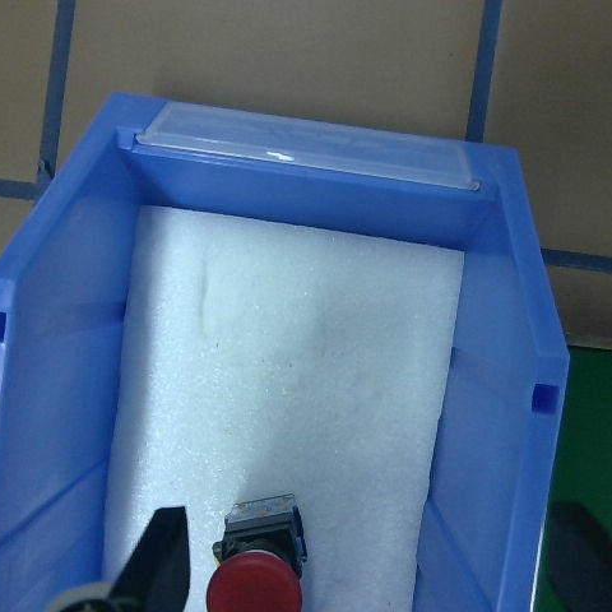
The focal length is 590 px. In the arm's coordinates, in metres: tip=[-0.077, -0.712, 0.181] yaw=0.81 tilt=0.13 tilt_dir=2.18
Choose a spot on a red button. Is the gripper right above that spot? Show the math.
Red button: pixel (254, 580)
Going straight down, the gripper lands at: (338, 420)
Gap right in the picture ≈ -0.039 m
Gap up in the picture ≈ -0.051 m
Picture right, in the arm's axes = (cos(yaw), sin(yaw)) = (cos(0.81), sin(0.81)) = (0.689, 0.724)
Picture up, in the arm's axes = (-sin(yaw), cos(yaw)) = (-0.724, 0.689)
Move = gap right × picture right + gap up × picture up = -0.039 × (0.689, 0.724) + (-0.051) × (-0.724, 0.689) = (0.010, -0.063) m
Goal = tip + move = (-0.077, -0.712) + (0.010, -0.063) = (-0.067, -0.775) m
Length of the move = √(0.010² + (-0.063)²) = 0.064 m
Lined up (within 0.02 m)? 0.064 ≥ 0.02, so no
